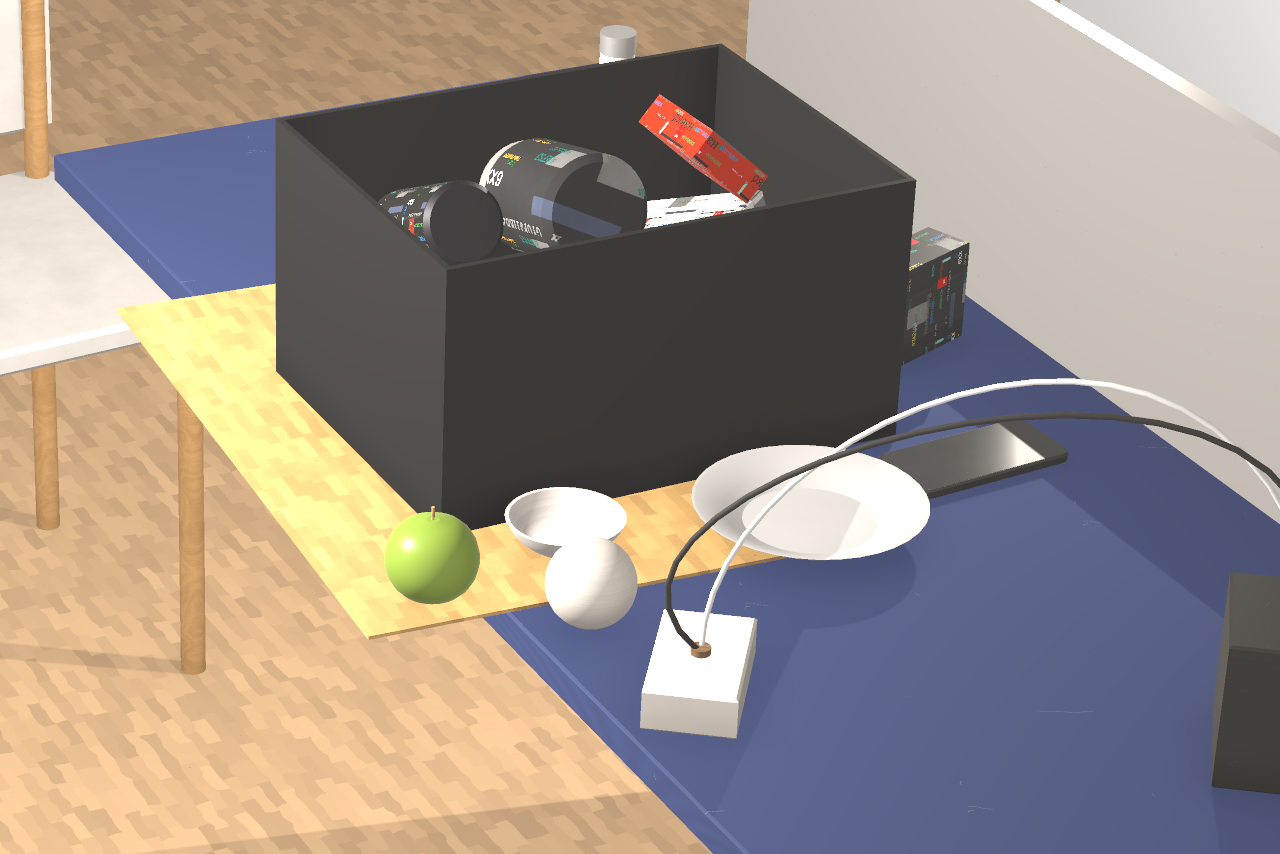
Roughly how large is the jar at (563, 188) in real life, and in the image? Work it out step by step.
Real size ≈ 11.2 cm
Edge pixels: (497, 201), (636, 174)
Apparent size = sqrt((636 - 497)^2 + (201 - 174)^2) = 142 px
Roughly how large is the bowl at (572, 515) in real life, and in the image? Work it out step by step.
Real size ≈ 8.2 cm
Edge pixels: (512, 531), (618, 504)
Apparent size = sqrt((618 - 512)^2 + (531 - 504)^2) = 109 px
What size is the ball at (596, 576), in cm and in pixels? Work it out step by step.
Real size ≈ 6.5 cm
Edge pixels: (558, 615), (623, 550)
Apparent size = sqrt((623 - 558)^2 + (615 - 550)^2) = 92 px
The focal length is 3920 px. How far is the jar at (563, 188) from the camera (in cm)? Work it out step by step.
Depth = focal length * real size / apparent size = 3920 * 11.2 / 142 = 309.2 cm
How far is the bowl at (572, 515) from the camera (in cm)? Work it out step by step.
Depth = focal length * real size / apparent size = 3920 * 8.2 / 109 = 294.9 cm
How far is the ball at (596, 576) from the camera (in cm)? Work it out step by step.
Depth = focal length * real size / apparent size = 3920 * 6.5 / 92 = 277.0 cm
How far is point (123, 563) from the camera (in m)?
4.633
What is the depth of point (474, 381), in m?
2.873
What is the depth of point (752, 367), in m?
2.997
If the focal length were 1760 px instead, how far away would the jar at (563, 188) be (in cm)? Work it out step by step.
Depth = focal length * real size / apparent size = 1760 * 11.2 / 142 = 138.8 cm
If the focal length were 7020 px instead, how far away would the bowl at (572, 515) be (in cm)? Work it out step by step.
Depth = focal length * real size / apparent size = 7020 * 8.2 / 109 = 528.1 cm
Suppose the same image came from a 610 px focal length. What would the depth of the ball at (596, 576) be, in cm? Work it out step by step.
Depth = focal length * real size / apparent size = 610 * 6.5 / 92 = 43.1 cm
